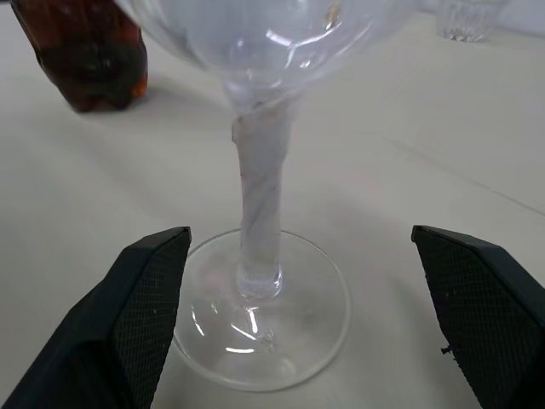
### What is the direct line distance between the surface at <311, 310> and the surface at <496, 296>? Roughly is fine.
3 inches

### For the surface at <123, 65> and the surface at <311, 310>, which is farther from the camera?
The surface at <123, 65>

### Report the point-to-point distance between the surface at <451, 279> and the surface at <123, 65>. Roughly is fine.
9 inches

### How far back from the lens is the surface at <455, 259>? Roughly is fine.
3 inches

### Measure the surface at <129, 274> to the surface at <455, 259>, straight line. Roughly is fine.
3 inches

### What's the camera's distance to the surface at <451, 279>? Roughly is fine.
3 inches

